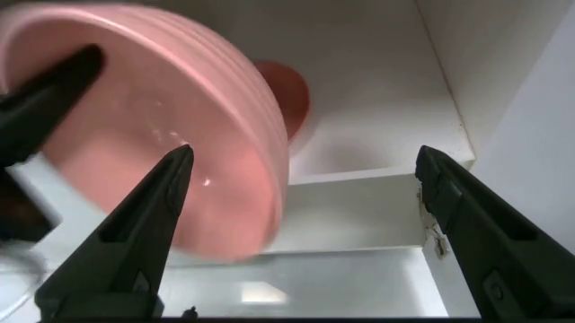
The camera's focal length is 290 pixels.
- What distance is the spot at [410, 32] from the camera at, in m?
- The camera is 0.351 m from the spot at [410, 32].
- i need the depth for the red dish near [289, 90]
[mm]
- 335 mm.
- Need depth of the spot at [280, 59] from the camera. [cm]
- Close to 38.6 cm.
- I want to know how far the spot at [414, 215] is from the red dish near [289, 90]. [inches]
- They're about 12.9 in apart.
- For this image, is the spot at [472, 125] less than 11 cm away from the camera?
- no
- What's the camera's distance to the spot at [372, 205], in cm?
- I'd estimate 53.6 cm.
